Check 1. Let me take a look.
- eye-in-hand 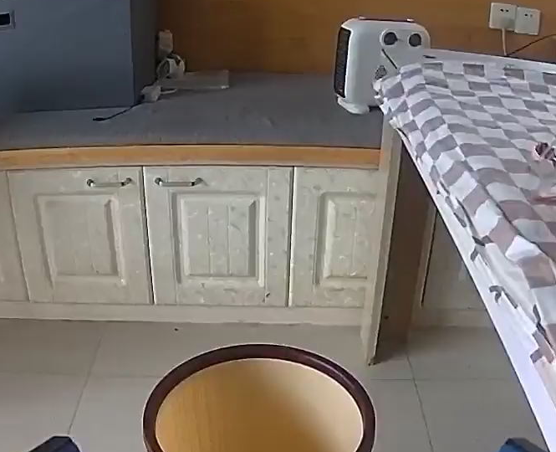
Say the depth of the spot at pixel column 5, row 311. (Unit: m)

1.61m.

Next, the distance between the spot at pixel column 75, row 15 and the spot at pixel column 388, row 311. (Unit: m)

1.07m.

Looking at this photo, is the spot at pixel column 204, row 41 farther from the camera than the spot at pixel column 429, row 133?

Yes.

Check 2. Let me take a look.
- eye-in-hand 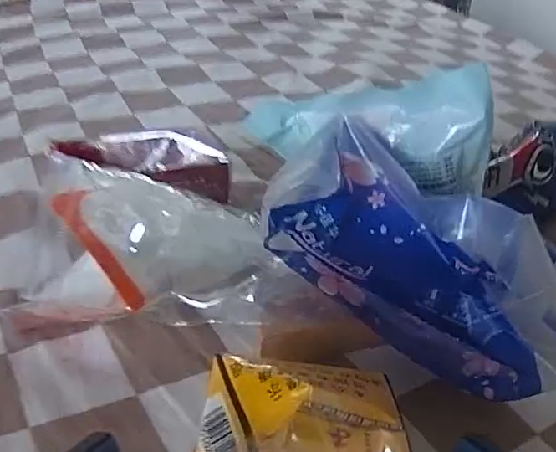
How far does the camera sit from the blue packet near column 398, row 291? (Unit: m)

0.21m.

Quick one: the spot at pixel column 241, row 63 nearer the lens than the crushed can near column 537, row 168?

No.

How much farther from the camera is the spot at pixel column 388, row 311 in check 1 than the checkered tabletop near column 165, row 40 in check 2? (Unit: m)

0.93m.

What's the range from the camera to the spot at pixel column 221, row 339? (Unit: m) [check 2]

0.23m.

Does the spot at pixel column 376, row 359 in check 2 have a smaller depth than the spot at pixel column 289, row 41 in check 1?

Yes.

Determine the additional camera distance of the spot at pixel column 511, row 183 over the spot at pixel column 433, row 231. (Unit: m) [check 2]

0.10m.

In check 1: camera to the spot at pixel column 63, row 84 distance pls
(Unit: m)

1.52m.

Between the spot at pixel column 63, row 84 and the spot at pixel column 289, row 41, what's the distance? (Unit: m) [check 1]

0.70m.

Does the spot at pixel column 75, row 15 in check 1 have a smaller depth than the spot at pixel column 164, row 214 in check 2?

No.

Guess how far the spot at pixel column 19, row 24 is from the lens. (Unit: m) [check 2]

0.60m.

